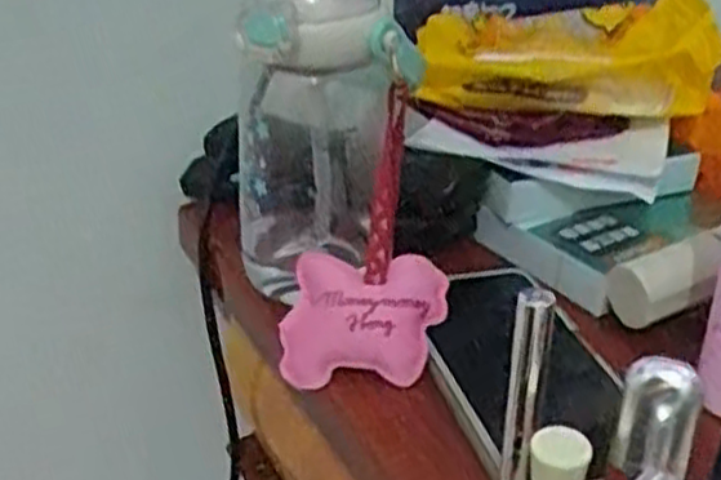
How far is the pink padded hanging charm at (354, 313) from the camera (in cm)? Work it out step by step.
Edges: (281, 321), (444, 320)
Real span: about 7.7 cm
Apparent span = sqrt((444 - 281)^2 + (321 - 320)^2) = 163 px
Focal length: about 950 px
Depth = focal length * real span / apparent span = 950 * 7.7 / 163 = 44.9 cm
